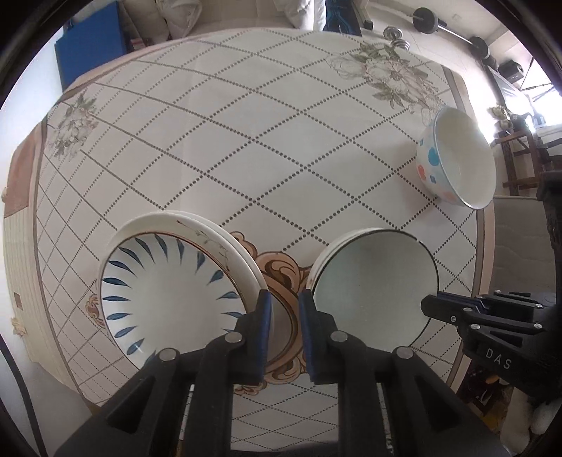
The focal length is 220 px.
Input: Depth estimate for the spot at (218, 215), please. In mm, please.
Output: 218
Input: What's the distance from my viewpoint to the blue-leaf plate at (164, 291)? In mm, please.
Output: 200
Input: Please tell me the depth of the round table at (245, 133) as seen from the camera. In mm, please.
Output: 212
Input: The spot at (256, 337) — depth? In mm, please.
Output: 82
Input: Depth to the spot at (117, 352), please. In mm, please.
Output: 227
